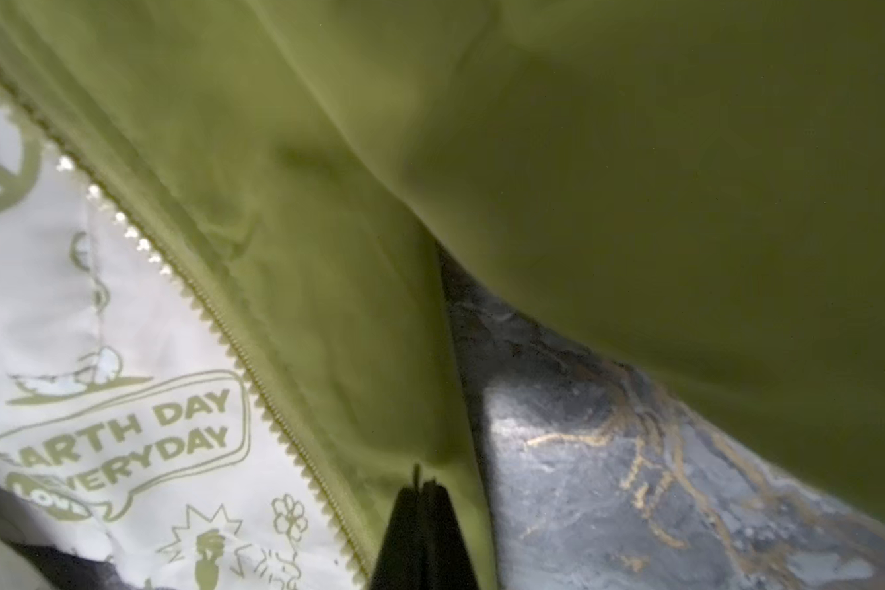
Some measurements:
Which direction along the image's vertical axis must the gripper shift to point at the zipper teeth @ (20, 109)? up
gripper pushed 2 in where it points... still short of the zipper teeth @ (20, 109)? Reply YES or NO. NO
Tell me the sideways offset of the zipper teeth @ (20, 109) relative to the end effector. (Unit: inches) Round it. 3 to the left
